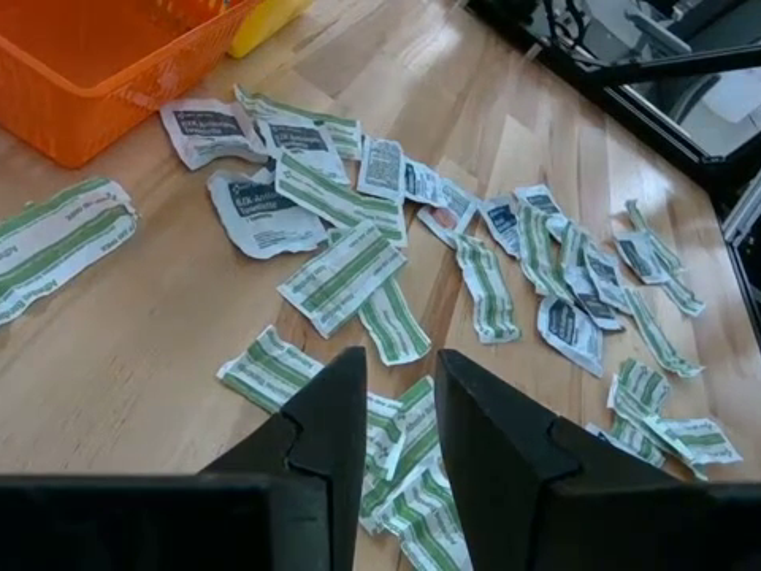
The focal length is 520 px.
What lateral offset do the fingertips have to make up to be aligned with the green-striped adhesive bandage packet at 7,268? 14.4 centimetres left.
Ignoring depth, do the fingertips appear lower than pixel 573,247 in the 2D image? Yes.
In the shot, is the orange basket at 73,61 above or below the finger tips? Above.
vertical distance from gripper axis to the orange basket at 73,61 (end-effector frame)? 7.7 centimetres up.
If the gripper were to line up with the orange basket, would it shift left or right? Left.
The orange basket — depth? About 27.0 centimetres.
